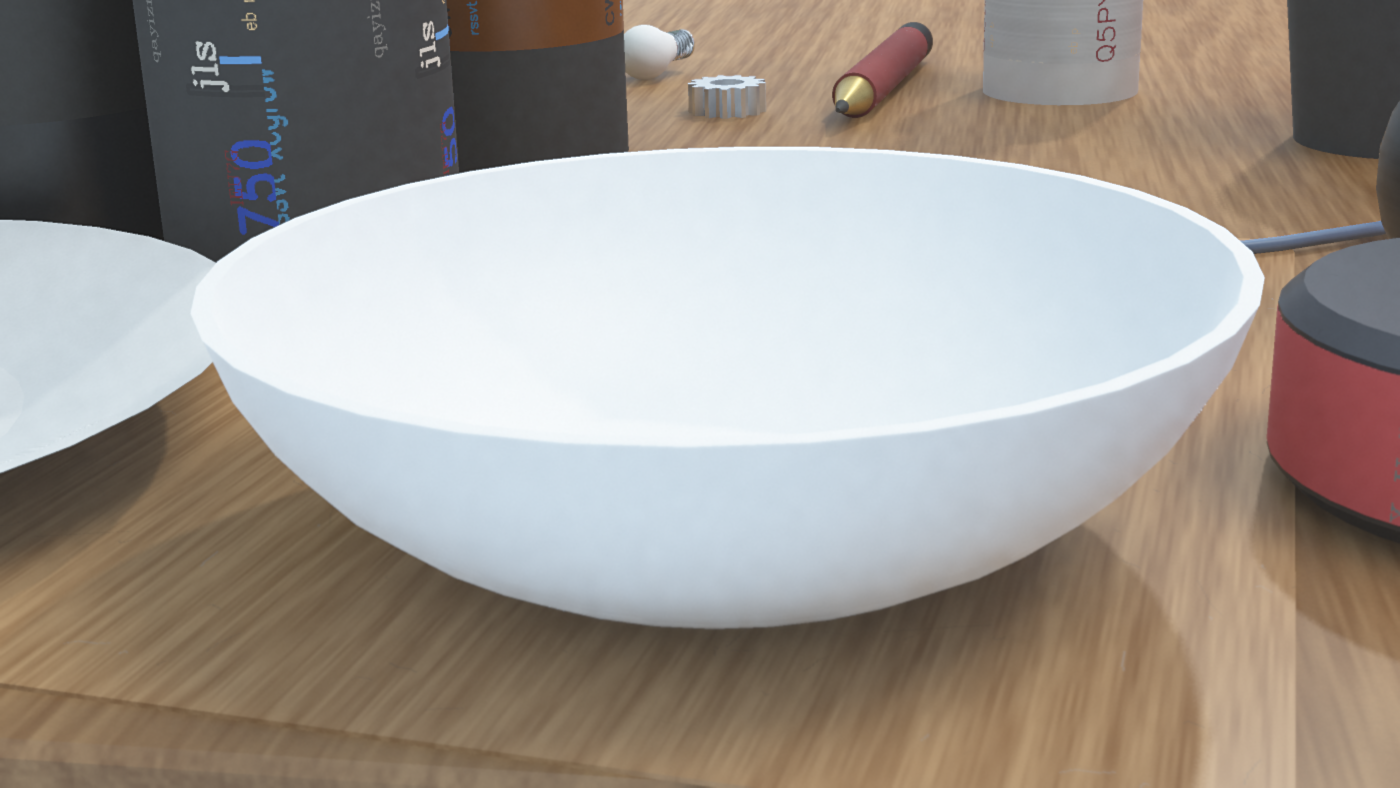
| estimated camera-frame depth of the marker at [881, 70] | 662 millimetres |
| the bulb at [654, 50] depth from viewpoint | 722 millimetres |
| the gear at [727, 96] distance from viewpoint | 653 millimetres |
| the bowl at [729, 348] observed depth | 366 millimetres |
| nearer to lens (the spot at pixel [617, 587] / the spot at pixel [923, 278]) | the spot at pixel [617, 587] |
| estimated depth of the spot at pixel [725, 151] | 377 millimetres |
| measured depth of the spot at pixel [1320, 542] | 305 millimetres |
